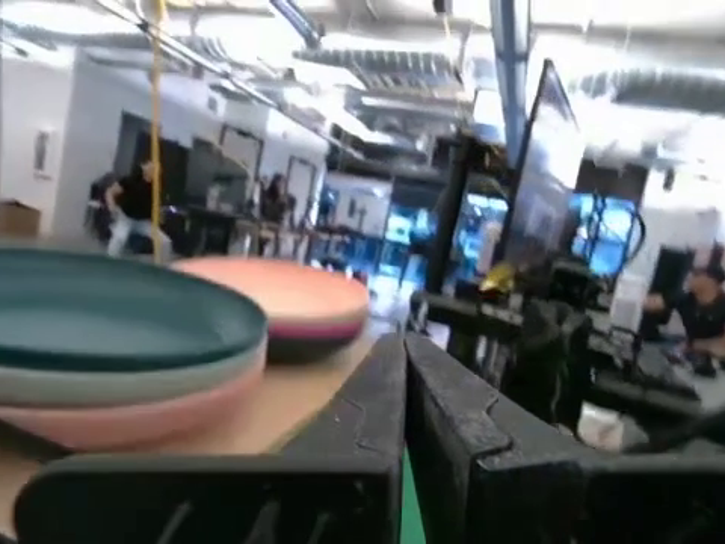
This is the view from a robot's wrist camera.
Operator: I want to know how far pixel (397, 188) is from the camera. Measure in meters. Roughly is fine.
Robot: 4.69 meters
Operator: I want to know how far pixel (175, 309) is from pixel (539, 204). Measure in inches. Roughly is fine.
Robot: 40 inches
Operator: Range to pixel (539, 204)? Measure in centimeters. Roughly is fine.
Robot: 116 centimeters
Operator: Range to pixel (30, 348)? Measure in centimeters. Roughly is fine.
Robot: 18 centimeters
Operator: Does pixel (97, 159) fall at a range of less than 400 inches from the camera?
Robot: yes
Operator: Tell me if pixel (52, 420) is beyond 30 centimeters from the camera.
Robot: no
